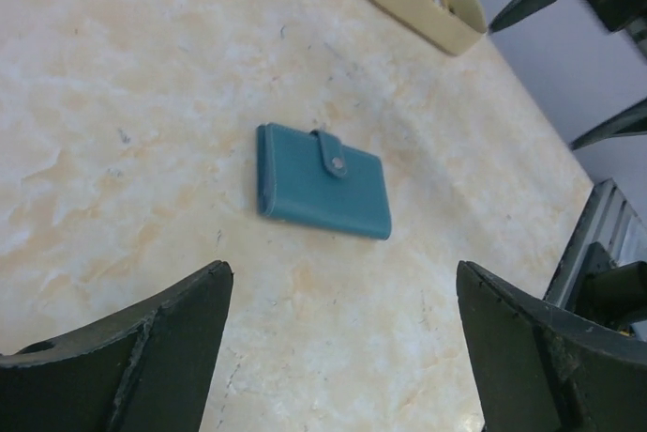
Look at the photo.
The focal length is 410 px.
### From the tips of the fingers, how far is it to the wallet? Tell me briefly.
Looks like 15.1 cm.

